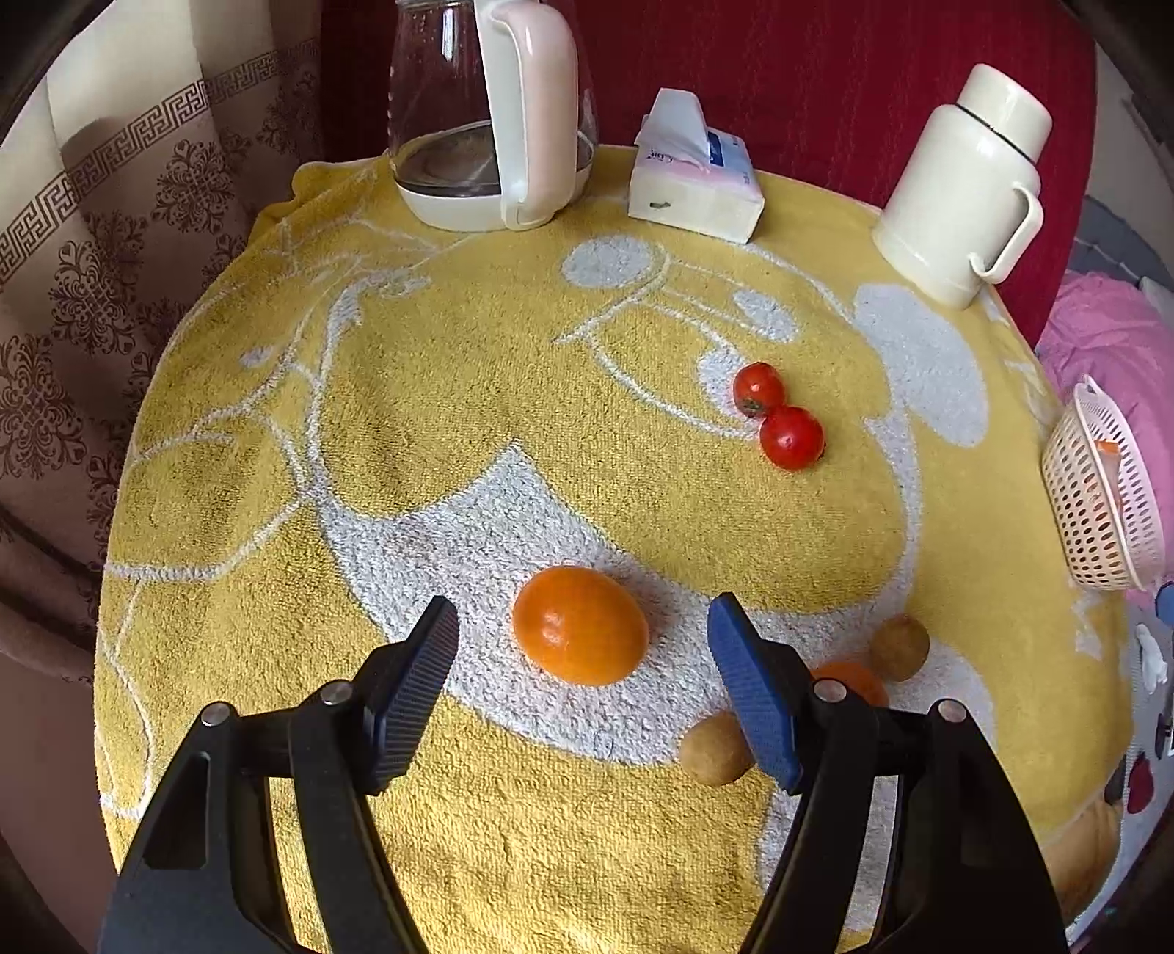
Before I do anything, I need to know how wide the large orange located at (577, 621) is. Spell it out.
four centimetres
Compare the depth of the yellow towel and the small brownish round fruit located at (715, 753); which is closer to the camera?
the small brownish round fruit
Estimate depth: the large orange located at (577, 621). Spell it out.
thirteen centimetres
So how far away from us is the tissue pack in this picture? Spell it out.
twenty-five centimetres
